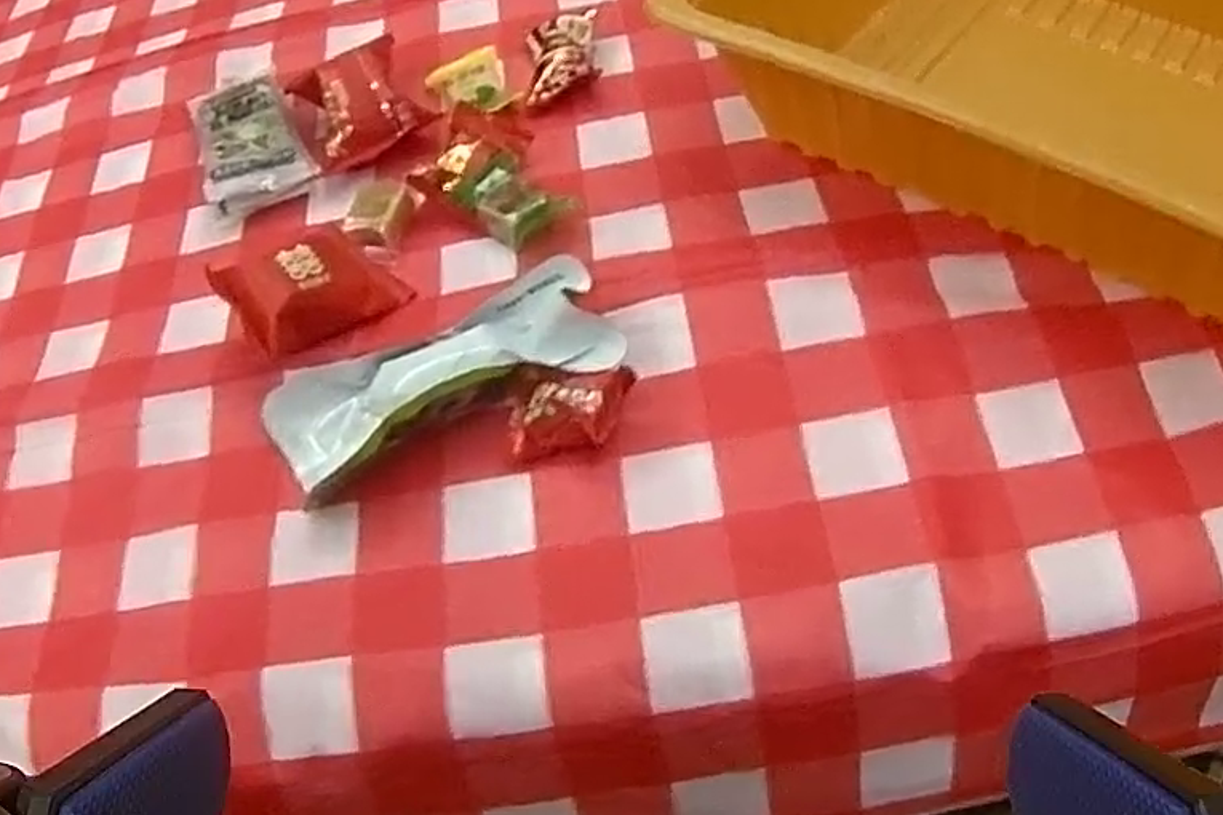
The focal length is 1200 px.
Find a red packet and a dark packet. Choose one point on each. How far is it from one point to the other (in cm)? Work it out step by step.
Red packet: pixel (301, 285), depth ≈ 40.4 cm
Dark packet: pixel (245, 133), depth ≈ 47.8 cm
Difference across the image ≈ 8.8 cm
Depth difference = 47.8 − 40.4 = 7.4 cm
Straight-line distance = √(difference across the image² + depth difference²) = √(8.8² + 7.4²) = 11.5 cm
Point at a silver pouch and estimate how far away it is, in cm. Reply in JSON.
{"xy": [440, 381], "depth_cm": 36.8}
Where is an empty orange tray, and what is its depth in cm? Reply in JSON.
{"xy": [1094, 59], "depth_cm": 46.0}
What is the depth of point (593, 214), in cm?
44.2
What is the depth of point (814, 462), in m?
0.36
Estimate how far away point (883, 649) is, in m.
0.32
